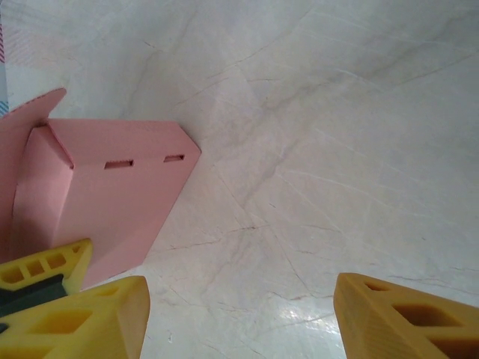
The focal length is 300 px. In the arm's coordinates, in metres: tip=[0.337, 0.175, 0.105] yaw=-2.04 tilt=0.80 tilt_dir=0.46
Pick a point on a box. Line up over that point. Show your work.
Box: at (112, 202)
Spot straight below the gripper: (346, 239)
Error right in the picture: about -0.135 m
Error up in the picture: about 0.019 m
Picture right, in the arm's axes = (cos(yaw), sin(yaw)) = (cos(-2.04), sin(-2.04)) = (-0.452, -0.892)
Picture up, in the arm's axes = (-sin(yaw), cos(yaw)) = (0.892, -0.452)
Move = error right * picture right + error up * picture up = -0.135 * (-0.452, -0.892) + 0.019 * (0.892, -0.452) = (0.078, 0.112) m
Goal = tip + move = (0.337, 0.175) + (0.078, 0.112) = (0.415, 0.287) m
Distance to move = sqrt(0.078^2 + 0.112^2) = 0.136 m
Lined up already (within 0.02 m)? 0.136 >= 0.02, so no
